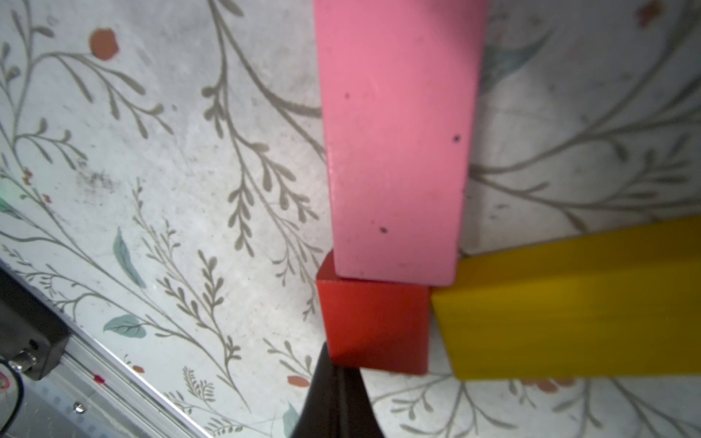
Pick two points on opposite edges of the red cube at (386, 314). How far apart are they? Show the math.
Physical size ~ 2.9 cm
Endpoints: (321, 307), (429, 320)
Apparent size = sqrt((429 - 321)**2 + (320 - 307)**2) = 109 px
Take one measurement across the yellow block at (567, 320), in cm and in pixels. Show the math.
Physical size ~ 3.1 cm
Endpoints: (565, 240), (570, 376)
Apparent size = sqrt((570 - 565)**2 + (376 - 240)**2) = 136 px
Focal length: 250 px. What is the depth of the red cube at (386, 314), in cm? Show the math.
Depth = focal length * physical size / apparent size = 250 * 2.9 / 109 = 6.7 cm
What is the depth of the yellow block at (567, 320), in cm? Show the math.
Depth = focal length * physical size / apparent size = 250 * 3.1 / 136 = 5.7 cm
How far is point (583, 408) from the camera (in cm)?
7.8
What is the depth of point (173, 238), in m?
0.095
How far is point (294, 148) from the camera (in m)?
0.069
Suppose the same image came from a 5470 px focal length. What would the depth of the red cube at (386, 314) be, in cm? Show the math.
Depth = focal length * physical size / apparent size = 5470 * 2.9 / 109 = 145.5 cm
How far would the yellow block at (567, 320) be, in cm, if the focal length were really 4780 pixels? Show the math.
Depth = focal length * physical size / apparent size = 4780 * 3.1 / 136 = 109.0 cm
